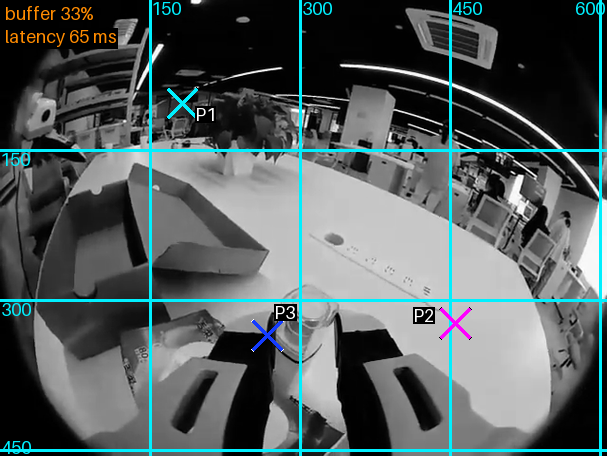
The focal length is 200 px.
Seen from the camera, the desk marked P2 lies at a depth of 23.4 cm.
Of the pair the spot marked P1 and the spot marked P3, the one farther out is the spot marked P1.
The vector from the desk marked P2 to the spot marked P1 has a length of 731.0 cm.
